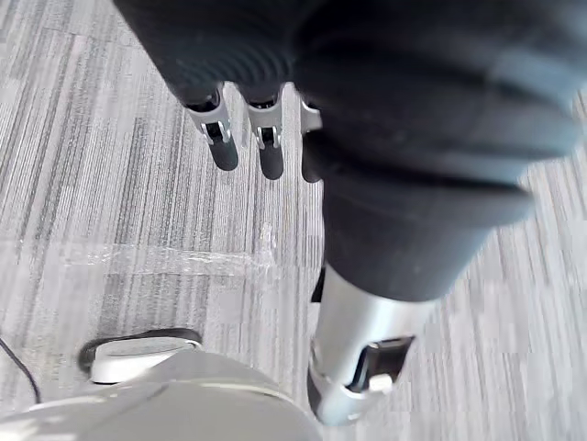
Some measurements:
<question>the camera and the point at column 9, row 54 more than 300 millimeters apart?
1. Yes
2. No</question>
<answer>1. Yes</answer>
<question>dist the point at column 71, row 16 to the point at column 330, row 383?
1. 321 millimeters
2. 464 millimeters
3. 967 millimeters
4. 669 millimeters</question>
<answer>3. 967 millimeters</answer>
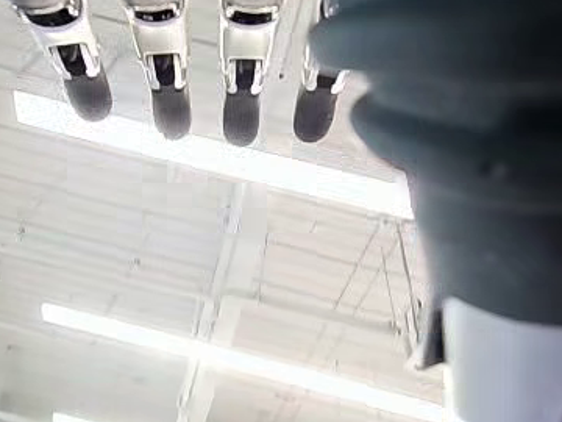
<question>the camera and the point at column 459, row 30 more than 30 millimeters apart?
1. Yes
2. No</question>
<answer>1. Yes</answer>
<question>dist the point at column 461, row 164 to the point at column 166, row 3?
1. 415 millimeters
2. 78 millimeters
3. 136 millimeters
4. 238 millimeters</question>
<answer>2. 78 millimeters</answer>
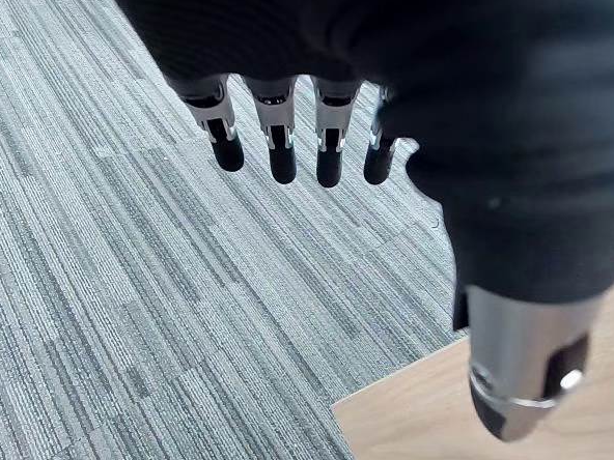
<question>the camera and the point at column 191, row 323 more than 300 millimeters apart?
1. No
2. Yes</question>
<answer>2. Yes</answer>
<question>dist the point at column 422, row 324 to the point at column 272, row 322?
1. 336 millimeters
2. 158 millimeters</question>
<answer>1. 336 millimeters</answer>
